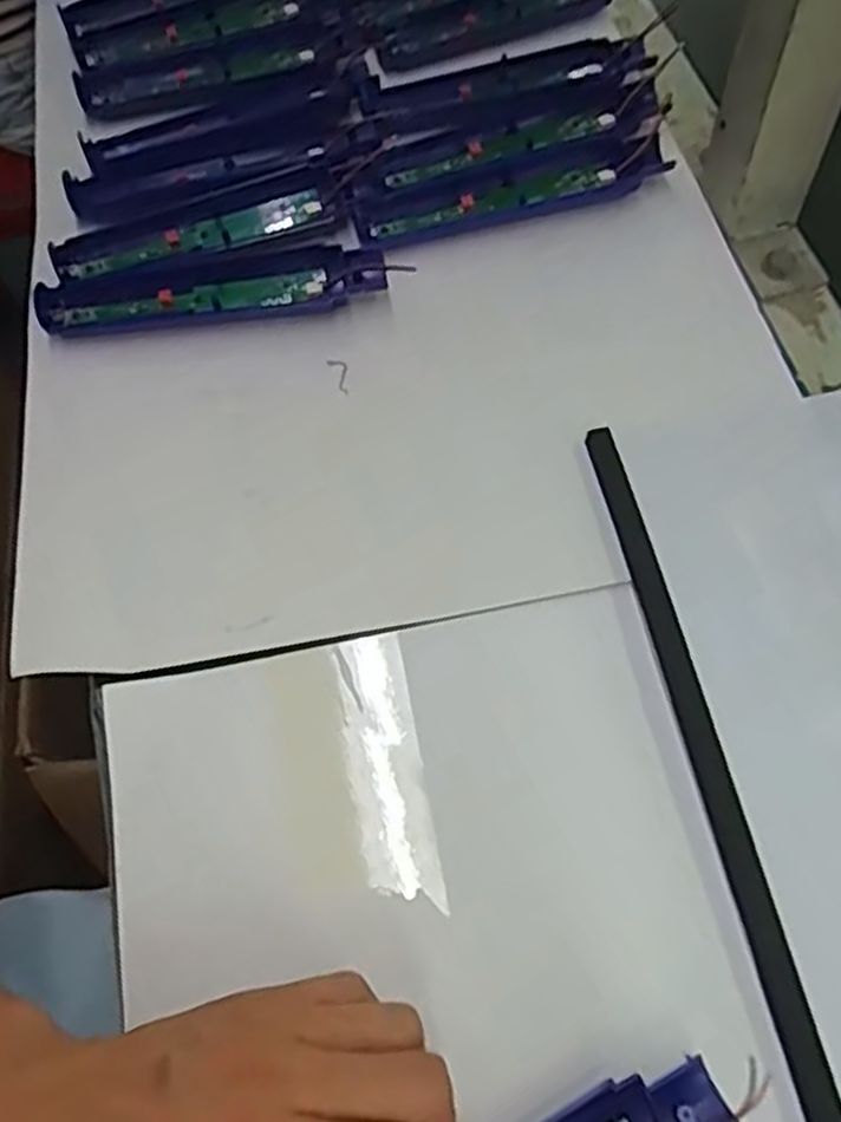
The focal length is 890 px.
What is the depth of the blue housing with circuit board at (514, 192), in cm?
48.0
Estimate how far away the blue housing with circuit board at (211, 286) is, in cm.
46.0
